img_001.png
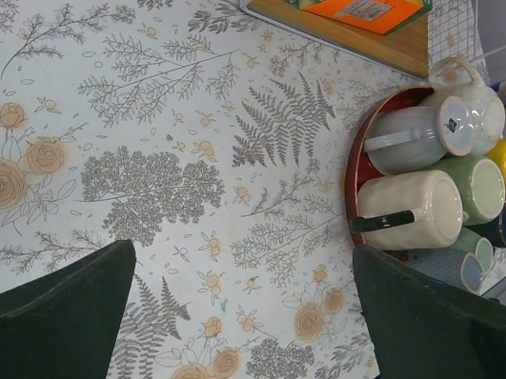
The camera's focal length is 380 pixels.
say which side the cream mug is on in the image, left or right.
right
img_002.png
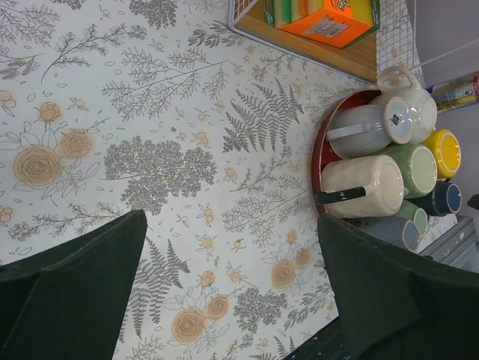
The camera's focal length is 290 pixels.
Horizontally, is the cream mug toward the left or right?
right
